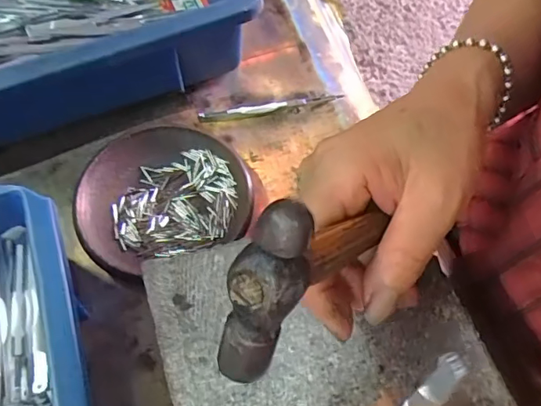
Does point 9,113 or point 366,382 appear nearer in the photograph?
point 366,382

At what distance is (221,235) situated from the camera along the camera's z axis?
1.087 feet

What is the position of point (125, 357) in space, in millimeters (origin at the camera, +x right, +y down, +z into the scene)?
(-86, 91, 301)

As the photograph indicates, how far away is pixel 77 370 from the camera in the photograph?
0.23 m

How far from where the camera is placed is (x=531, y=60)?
31.1 cm

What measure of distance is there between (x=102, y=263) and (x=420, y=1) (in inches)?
44.49

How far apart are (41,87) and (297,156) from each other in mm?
174

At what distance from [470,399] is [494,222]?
8.8 cm

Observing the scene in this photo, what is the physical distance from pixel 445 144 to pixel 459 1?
1.17m

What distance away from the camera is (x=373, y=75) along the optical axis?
1112 millimetres

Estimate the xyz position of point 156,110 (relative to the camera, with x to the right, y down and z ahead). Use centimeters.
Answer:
(-8.6, -7.0, 38.8)

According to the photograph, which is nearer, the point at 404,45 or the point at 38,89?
the point at 38,89

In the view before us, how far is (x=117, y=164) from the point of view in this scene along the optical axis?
352mm

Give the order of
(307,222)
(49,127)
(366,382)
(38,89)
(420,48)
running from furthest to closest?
(420,48)
(49,127)
(38,89)
(366,382)
(307,222)

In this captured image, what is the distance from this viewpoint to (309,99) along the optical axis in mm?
389

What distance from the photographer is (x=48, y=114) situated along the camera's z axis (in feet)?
1.16

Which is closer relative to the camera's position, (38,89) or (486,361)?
(486,361)

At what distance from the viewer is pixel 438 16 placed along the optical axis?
1.19m

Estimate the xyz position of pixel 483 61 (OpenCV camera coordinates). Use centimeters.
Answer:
(10.6, -7.0, 25.0)

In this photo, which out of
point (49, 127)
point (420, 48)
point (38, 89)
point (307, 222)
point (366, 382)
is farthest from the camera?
point (420, 48)

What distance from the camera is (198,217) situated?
1.113 feet

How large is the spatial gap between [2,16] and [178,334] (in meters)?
0.30

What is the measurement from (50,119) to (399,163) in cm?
26.4
